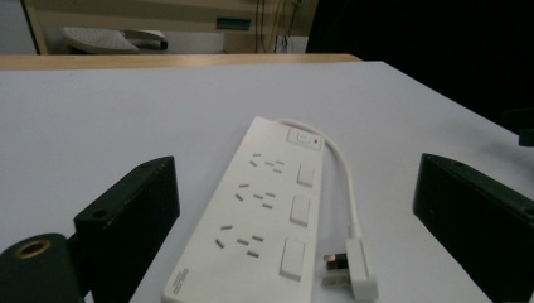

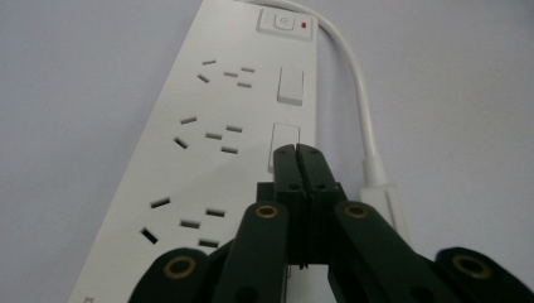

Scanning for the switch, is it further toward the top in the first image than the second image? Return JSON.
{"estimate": "no"}

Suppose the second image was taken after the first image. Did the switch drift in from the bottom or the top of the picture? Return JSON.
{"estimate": "the bottom"}

